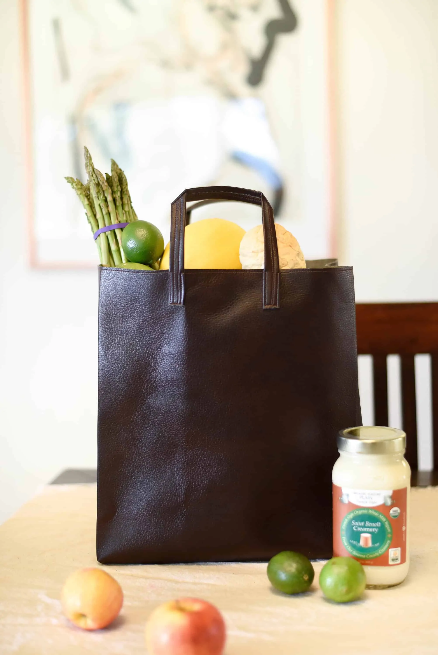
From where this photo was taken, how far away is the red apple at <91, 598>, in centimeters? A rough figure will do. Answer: It's 91 centimeters away.
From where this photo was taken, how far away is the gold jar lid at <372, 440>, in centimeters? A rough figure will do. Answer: It's 99 centimeters away.
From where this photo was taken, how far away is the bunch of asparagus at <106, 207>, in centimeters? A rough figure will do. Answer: It's 121 centimeters away.
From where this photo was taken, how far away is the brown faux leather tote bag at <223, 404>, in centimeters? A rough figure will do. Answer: It's 107 centimeters away.
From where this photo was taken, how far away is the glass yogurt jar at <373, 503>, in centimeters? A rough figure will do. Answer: It's 99 centimeters away.
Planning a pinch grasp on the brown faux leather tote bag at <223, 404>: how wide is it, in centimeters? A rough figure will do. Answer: 30 centimeters
